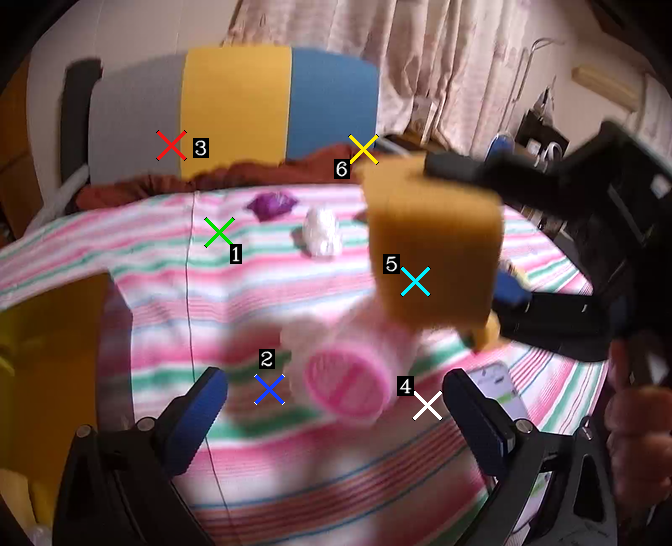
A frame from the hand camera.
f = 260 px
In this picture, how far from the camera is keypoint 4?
roughly 184 mm
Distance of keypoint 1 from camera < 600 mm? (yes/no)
yes
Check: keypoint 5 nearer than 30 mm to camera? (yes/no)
no
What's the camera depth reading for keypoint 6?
roughly 627 mm
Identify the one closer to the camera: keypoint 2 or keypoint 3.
keypoint 2
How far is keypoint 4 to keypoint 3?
roughly 951 mm
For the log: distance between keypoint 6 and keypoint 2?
roughly 662 mm
